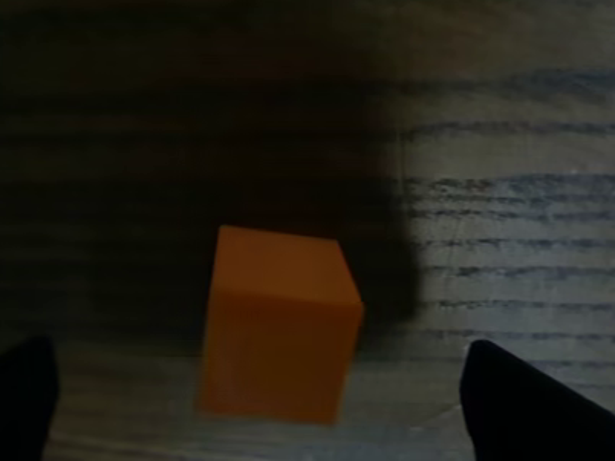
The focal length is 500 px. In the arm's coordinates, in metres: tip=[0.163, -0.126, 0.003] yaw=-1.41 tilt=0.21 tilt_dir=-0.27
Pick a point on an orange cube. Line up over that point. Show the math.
Orange cube: at (285, 302)
Where the gripper would land: (253, 370)
Gap right in the image ~ 0.005 m
Gap up in the image ~ 0.019 m
Image right, in the arm's axes = (cos(yaw), sin(yaw)) = (cos(-1.41), sin(-1.41)) = (0.160, -0.987)
Image up, in the arm's axes = (-sin(yaw), cos(yaw)) = (0.987, 0.160)
Move = gap right * image right + gap up * image up = 0.005 * (0.160, -0.987) + 0.019 * (0.987, 0.160) = (0.020, -0.002) m
Target = tip + move = (0.163, -0.126) + (0.020, -0.002) = (0.183, -0.128) m
Distance to move = sqrt(0.020**2 + (-0.002)**2) = 0.02010 m
Already lined up (within 0.02 m)? 0.02010 >= 0.02, so no
